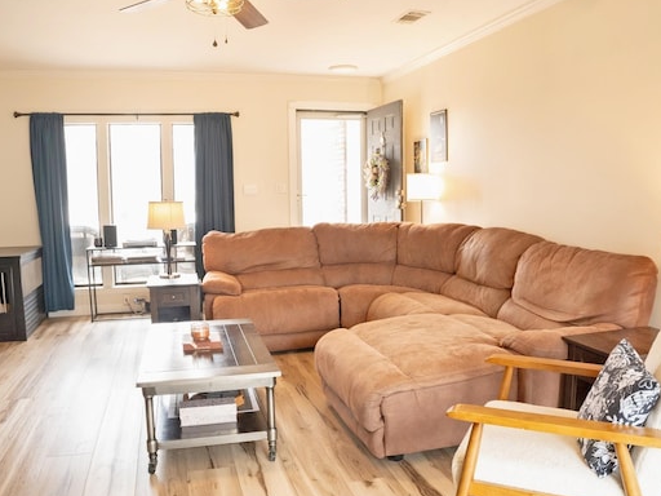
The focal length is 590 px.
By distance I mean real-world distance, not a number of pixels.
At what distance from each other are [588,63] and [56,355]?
14.3 feet

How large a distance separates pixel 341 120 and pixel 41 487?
511 centimetres

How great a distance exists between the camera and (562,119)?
379 cm

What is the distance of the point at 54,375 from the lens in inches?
163

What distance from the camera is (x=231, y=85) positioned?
6.32 metres

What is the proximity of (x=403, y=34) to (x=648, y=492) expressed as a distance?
12.7 feet

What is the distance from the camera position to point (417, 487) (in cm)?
251

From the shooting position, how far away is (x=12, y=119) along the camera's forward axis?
5888 mm

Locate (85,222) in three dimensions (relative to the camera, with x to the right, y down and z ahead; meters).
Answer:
(-2.57, -0.26, 6.20)

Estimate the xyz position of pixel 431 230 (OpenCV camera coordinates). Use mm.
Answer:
(856, -147, 4927)

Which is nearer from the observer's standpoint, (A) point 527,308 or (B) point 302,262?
(A) point 527,308

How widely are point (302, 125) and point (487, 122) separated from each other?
259 cm

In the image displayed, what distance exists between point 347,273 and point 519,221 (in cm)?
157

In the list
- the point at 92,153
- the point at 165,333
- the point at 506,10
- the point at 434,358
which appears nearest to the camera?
the point at 434,358

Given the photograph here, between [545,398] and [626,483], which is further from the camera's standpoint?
[545,398]

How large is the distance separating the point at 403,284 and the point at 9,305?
341 centimetres

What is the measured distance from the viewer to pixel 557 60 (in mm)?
3804

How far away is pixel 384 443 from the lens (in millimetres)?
2635

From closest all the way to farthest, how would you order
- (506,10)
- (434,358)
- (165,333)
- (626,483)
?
(626,483), (434,358), (165,333), (506,10)

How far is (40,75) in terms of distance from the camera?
5.89 meters

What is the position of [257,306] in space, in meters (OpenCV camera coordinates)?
(-0.56, 0.45, 4.48)

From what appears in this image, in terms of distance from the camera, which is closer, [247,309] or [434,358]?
[434,358]

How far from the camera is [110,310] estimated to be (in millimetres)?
6230
